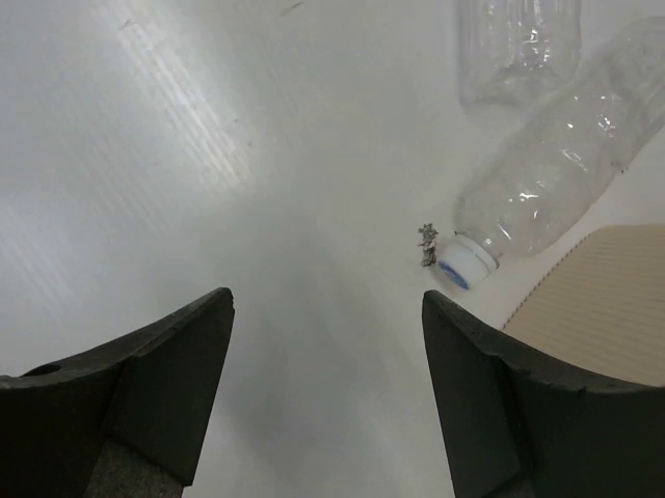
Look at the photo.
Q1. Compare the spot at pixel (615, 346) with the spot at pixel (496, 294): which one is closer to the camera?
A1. The spot at pixel (615, 346).

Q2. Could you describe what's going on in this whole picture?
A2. Two dark gripper fingers reach in from the bottom over a pale, slightly scuffed surface. Clear plastic bottles lie toward the upper right, one of them with a white cap, and a tan ridged piece that looks like cardboard sits at the right edge. A small dark bit of debris lies near the capped bottle.

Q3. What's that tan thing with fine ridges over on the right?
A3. Probably a piece of corrugated cardboard

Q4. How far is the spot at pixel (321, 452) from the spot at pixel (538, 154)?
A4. ~9.8 in.

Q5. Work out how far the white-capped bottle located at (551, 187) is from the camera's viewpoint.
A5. ~9.9 in.

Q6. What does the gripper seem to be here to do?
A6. It looks like it is about to pick up or sort discarded items such as empty plastic bottles.

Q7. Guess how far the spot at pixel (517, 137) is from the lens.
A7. ~11.3 in.

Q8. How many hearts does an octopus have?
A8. An octopus has three hearts.

